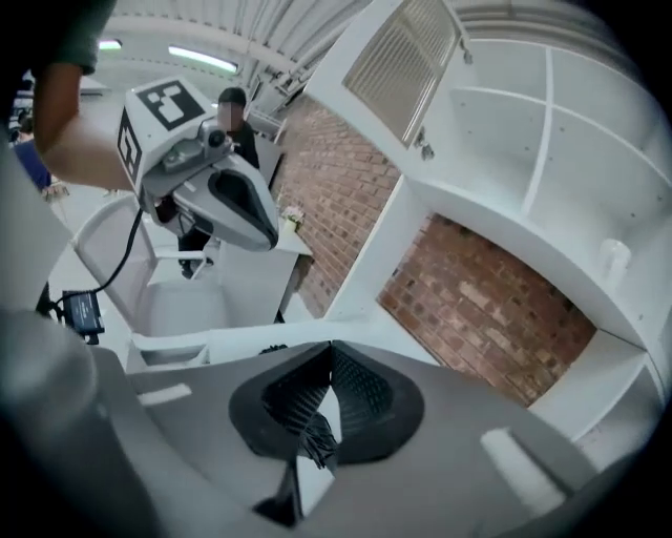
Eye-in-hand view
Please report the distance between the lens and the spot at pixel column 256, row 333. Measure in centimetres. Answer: 38.3 cm
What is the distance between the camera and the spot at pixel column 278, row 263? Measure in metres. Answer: 1.030 m
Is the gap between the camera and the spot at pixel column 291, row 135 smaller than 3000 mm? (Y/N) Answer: Y
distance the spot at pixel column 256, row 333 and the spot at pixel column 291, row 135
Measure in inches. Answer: 99.4 in
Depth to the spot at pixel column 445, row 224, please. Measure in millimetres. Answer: 525 mm
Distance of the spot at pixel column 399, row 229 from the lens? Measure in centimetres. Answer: 47.3 cm
